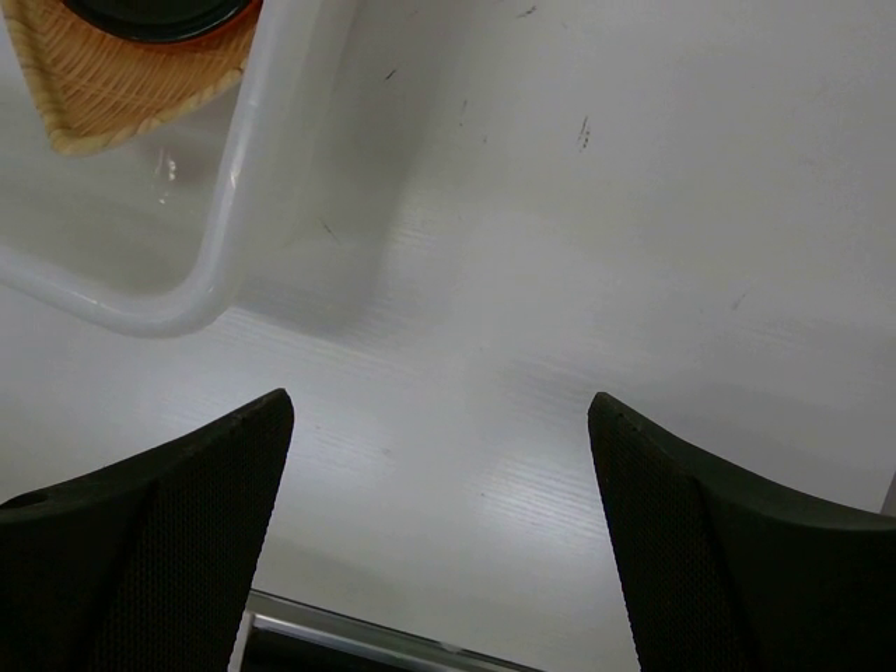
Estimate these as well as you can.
Measured sideways from the fingers, the position of the metal strip near [363, 637] is 5.9 cm to the left.
